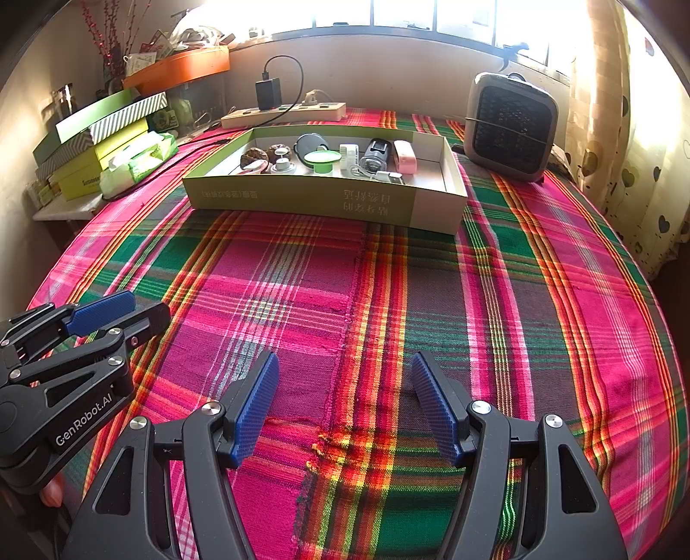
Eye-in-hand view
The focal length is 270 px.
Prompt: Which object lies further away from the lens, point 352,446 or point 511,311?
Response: point 511,311

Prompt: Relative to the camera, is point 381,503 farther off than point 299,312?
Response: no

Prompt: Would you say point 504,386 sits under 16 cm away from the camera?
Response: yes

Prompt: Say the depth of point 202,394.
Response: around 11.1 cm

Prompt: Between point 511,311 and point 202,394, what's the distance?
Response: around 18.1 cm

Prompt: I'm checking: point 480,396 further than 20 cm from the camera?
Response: no

